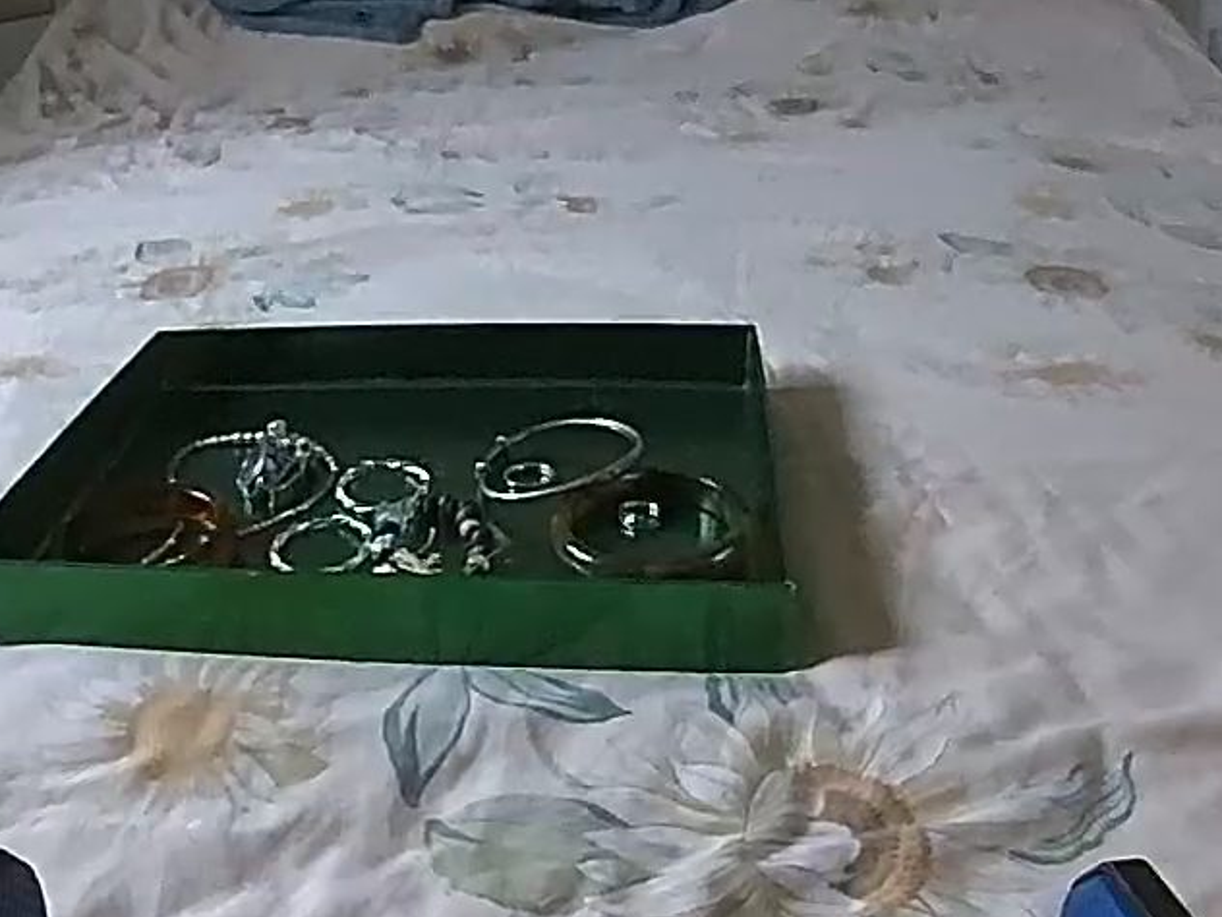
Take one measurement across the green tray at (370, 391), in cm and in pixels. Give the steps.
Real span ≈ 31.2 cm
Opposite edges: (16, 481), (776, 499)
Span in pixels = √((776 - 16)² + (499 - 481)²) = 760 px
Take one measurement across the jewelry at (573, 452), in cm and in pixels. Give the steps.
Real span ≈ 7.3 cm
Opposite edges: (475, 472), (640, 440)
Span in pixels = √((640 - 475)² + (472 - 440)²) = 168 px
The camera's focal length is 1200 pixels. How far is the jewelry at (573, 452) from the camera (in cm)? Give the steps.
Distance = focal length × real span / span in pixels = 1200 × 7.3 / 168 = 52.1 cm
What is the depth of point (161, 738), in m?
0.359
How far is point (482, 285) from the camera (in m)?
0.711
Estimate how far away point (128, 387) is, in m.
0.551
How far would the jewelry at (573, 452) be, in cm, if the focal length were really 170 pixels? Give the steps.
Distance = focal length × real span / span in pixels = 170 × 7.3 / 168 = 7.4 cm
